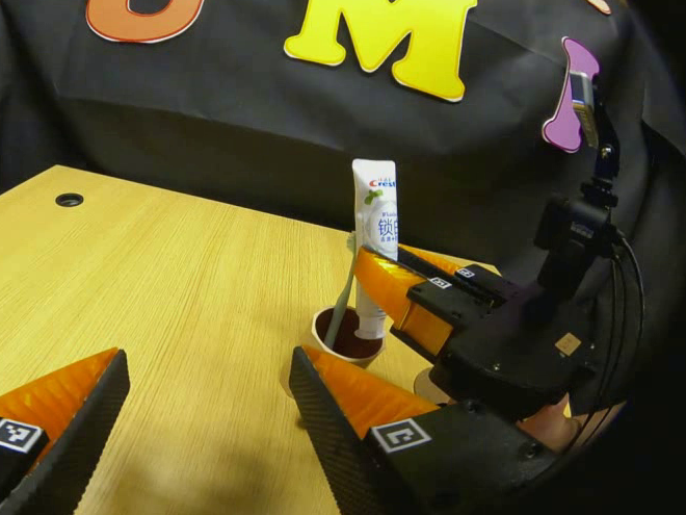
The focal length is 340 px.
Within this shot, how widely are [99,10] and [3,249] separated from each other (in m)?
0.55

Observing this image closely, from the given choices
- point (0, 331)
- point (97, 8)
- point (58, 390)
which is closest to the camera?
point (58, 390)

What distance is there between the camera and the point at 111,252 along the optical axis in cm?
36.1

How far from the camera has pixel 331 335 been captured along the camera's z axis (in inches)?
12.03

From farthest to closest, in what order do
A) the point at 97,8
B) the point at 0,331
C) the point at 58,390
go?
1. the point at 97,8
2. the point at 0,331
3. the point at 58,390

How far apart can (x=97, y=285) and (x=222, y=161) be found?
362mm

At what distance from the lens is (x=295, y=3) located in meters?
0.43

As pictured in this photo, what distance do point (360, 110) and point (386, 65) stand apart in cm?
11.5

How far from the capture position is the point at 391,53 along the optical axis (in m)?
0.50

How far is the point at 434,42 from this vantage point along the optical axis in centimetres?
49.2

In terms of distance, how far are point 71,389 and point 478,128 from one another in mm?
723

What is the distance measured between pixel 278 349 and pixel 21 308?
0.29 meters

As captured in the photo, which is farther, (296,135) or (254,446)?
(296,135)

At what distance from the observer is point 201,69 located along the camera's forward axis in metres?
0.46

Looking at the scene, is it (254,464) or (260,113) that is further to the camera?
(260,113)

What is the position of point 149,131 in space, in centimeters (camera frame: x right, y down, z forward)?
(-34.9, -27.0, 50.0)

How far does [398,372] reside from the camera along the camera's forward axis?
390 mm

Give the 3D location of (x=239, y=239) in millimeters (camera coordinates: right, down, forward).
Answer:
(-162, -31, 504)

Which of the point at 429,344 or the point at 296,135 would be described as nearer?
the point at 429,344

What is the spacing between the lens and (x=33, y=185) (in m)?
0.38

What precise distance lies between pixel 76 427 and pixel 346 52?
0.65 m

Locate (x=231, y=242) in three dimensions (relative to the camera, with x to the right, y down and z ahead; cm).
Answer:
(-17.0, -2.4, 48.8)

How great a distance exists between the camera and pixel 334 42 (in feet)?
1.58
